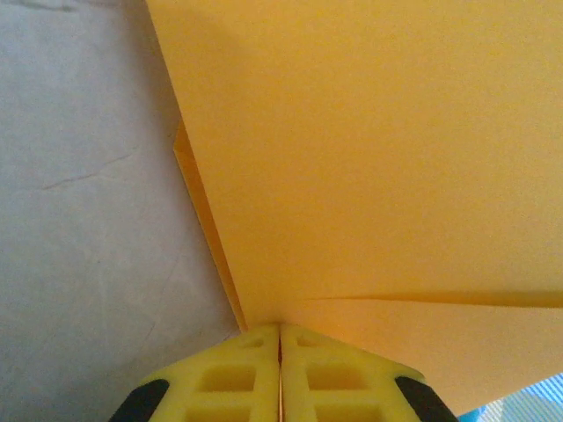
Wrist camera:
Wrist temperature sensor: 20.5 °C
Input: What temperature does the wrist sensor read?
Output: 20.5 °C
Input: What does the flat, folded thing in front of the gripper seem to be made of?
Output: Paper or thin card
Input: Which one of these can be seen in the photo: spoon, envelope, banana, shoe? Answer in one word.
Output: Envelope
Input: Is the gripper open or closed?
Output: The gripper is closed, with its two fingers together.
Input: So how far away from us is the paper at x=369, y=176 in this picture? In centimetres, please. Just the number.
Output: 8.1
